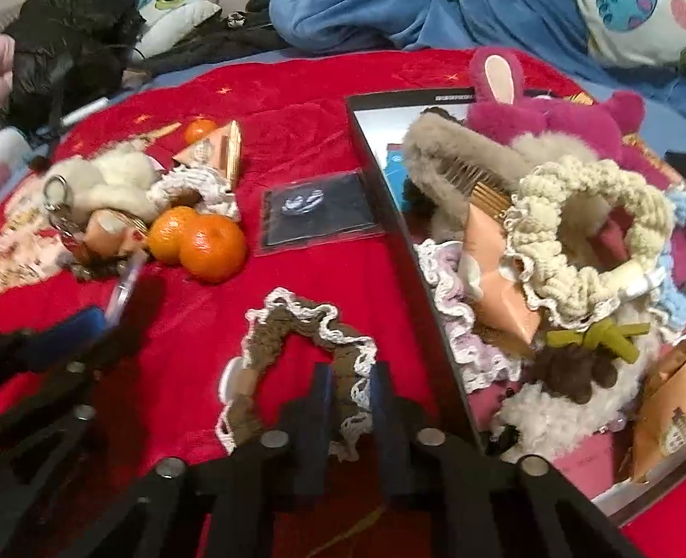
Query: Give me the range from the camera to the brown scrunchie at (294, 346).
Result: Roughly 6.0 in.
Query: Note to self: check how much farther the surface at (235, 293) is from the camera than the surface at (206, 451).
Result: Estimated 2.3 in.
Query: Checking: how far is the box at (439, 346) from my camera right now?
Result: 4.5 in from the camera.
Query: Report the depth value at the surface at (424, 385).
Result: The depth is 5.3 in.
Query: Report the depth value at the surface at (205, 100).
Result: Looks like 16.7 in.
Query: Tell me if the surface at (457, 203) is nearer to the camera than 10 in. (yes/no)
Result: Yes.
